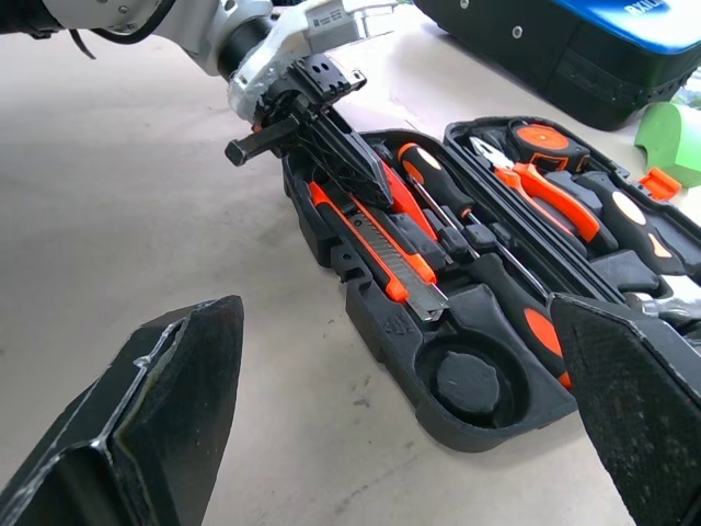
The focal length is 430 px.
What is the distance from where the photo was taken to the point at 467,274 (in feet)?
0.882

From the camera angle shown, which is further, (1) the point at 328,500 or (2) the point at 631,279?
(2) the point at 631,279

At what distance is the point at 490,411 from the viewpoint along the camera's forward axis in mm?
204

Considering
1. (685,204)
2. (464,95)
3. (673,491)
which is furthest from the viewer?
(464,95)

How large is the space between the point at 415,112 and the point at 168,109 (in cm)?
22.6

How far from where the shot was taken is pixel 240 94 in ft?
0.861

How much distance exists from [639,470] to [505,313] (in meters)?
0.182

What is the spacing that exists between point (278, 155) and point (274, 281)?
9.7 cm

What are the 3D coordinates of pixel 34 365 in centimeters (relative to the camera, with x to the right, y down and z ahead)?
(-14.7, 4.7, 20.0)

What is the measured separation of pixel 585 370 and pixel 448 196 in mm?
234

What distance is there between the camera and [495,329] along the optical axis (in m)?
0.233

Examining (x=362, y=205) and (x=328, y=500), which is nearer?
(x=328, y=500)

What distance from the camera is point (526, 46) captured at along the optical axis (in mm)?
452

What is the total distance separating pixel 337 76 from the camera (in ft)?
0.886

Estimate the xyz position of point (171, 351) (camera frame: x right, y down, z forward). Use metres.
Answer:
(-0.028, 0.014, 0.069)

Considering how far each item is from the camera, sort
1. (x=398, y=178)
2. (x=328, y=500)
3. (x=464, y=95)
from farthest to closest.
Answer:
(x=464, y=95) → (x=398, y=178) → (x=328, y=500)

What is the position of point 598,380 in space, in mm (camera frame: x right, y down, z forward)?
(47, 22, 80)

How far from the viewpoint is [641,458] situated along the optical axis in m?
0.069

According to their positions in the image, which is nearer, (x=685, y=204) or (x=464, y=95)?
(x=685, y=204)

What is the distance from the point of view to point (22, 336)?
208 mm

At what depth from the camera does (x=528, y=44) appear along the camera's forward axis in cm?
44.8

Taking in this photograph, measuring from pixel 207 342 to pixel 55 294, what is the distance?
0.197m

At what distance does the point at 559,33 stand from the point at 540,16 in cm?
2.6
